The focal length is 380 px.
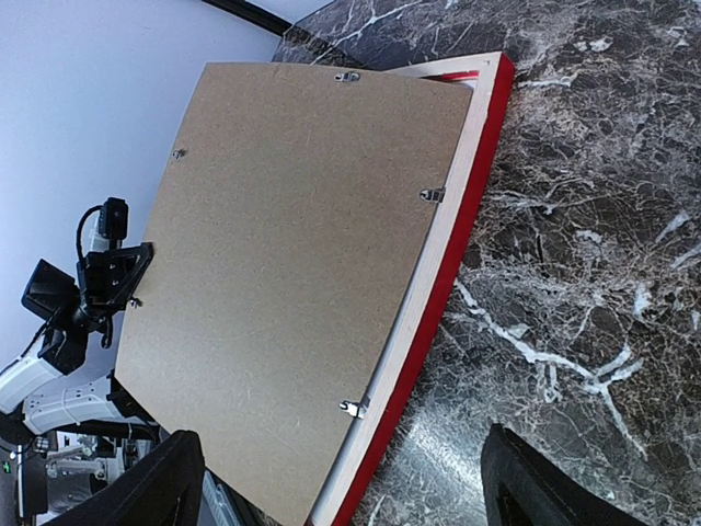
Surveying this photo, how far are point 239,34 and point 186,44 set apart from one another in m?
0.116

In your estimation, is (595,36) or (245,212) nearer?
(595,36)

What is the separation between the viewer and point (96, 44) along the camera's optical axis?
0.536 metres

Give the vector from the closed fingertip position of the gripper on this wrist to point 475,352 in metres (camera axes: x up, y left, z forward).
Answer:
(-0.003, -0.084, 0.125)

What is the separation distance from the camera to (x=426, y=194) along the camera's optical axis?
25.5 centimetres

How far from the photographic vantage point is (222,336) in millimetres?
326

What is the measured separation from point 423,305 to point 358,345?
0.061m

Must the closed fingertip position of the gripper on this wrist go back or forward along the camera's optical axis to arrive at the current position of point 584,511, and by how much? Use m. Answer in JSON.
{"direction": "back", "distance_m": 0.044}

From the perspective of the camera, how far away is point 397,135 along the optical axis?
272 mm

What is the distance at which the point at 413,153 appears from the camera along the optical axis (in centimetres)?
26.4

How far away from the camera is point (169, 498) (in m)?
0.072

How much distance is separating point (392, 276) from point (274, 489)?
0.216 metres

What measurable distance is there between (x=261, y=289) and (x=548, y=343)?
0.736 ft

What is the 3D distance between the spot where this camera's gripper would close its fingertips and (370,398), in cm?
17.5

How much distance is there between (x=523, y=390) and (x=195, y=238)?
12.26 inches

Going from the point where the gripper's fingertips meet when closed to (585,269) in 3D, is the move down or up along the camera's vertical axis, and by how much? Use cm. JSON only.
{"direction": "up", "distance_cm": 4.9}

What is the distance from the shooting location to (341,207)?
11.30 inches

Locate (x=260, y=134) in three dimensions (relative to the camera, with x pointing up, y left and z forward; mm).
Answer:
(120, 75, 329)

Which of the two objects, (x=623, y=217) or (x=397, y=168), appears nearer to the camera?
(x=623, y=217)

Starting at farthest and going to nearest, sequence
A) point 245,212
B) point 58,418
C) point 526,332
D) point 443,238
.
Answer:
point 58,418
point 245,212
point 443,238
point 526,332

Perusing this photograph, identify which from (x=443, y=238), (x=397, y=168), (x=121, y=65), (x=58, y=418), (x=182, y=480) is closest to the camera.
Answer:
(x=182, y=480)

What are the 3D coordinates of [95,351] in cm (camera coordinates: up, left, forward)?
(-18.3, 51.4, 65.9)

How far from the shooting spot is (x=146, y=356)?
0.373 metres

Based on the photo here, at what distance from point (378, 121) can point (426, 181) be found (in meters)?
0.066

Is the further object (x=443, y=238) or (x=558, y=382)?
(x=443, y=238)

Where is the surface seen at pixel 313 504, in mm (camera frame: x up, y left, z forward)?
(-204, 23, 273)

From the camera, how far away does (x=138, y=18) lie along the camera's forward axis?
1.841 ft
